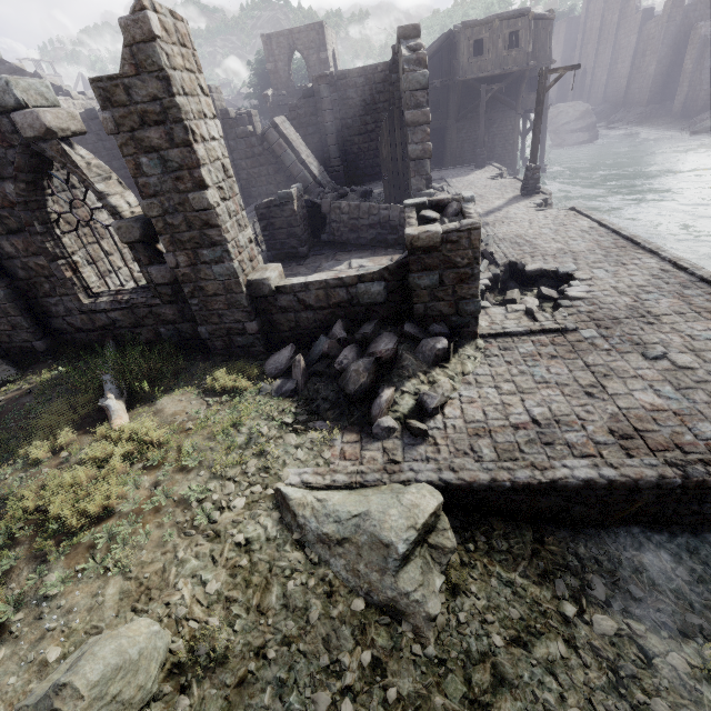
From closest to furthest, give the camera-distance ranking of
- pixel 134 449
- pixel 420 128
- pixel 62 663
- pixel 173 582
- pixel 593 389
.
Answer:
1. pixel 62 663
2. pixel 173 582
3. pixel 134 449
4. pixel 593 389
5. pixel 420 128

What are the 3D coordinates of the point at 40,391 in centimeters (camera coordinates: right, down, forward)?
(-646, 74, 730)

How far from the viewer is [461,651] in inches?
143

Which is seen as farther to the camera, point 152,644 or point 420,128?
point 420,128

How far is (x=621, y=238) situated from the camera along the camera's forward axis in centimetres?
1104

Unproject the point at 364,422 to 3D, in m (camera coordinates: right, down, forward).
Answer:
(0.16, 1.14, 6.02)

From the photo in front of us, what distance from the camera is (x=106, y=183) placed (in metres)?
6.93

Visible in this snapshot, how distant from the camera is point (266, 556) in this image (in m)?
4.25

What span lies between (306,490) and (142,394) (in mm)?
4052

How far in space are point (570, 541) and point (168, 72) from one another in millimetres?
8989

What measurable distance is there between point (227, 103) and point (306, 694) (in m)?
77.5

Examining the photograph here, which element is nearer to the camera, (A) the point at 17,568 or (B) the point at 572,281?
(A) the point at 17,568

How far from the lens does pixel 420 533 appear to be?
4070 millimetres

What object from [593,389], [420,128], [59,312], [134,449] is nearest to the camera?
[134,449]

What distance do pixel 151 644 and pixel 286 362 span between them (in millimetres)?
4758

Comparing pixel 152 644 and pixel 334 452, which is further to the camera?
pixel 334 452

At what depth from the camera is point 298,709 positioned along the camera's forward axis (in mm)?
3135

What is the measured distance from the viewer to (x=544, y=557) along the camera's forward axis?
15.3 feet

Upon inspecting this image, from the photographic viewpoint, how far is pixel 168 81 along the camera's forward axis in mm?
5434

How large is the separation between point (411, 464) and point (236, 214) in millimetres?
5880

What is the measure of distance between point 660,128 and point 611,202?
25.6 metres

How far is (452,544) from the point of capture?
4.20 meters

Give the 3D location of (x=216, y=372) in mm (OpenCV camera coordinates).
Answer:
(-2800, 346, 7141)
